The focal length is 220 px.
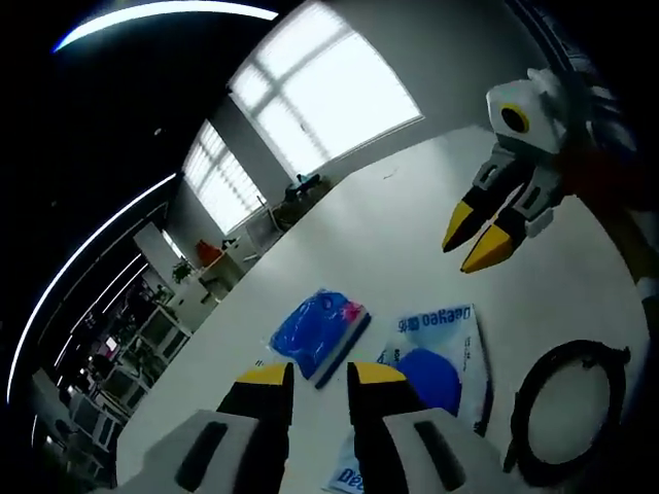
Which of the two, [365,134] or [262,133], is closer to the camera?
[365,134]

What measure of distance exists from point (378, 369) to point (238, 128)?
354.8 centimetres

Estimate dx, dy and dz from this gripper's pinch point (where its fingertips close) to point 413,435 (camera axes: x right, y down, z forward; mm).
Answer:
(28, 3, -80)

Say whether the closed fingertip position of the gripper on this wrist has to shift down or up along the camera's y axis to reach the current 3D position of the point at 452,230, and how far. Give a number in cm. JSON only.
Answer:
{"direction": "up", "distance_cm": 7.7}

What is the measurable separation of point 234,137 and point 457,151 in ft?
10.606

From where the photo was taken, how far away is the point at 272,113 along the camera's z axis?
7.832 feet

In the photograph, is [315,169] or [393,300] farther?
[315,169]

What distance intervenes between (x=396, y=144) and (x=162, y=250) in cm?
503.8

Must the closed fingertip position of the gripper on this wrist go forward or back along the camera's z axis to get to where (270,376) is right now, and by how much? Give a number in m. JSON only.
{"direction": "back", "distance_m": 0.036}

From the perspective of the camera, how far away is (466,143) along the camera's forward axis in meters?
0.752

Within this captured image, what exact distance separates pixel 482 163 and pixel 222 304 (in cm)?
106.6

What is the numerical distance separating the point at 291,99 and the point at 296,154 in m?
0.793

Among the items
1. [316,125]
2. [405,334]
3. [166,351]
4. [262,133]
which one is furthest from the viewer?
[262,133]

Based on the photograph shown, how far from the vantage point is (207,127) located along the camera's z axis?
9.312 ft

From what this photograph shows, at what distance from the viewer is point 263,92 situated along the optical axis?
2.201m

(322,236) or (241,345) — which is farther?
(322,236)

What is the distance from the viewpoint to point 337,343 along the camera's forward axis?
0.272 metres

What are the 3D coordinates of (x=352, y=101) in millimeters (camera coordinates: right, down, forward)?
(289, -1740, 1940)

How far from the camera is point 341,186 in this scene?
138.3 centimetres

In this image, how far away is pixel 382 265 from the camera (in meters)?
0.414

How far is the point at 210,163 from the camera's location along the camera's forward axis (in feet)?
10.925

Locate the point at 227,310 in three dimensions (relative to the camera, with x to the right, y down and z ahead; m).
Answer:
(-0.357, 0.187, 0.706)

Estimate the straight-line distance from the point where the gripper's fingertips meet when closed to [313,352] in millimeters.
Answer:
155

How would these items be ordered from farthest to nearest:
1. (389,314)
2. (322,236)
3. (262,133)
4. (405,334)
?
(262,133) → (322,236) → (389,314) → (405,334)

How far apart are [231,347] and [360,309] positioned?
0.374m

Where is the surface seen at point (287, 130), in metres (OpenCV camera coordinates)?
(-0.515, -1.698, 2.494)

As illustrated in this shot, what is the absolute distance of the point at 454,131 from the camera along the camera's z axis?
43.09 inches
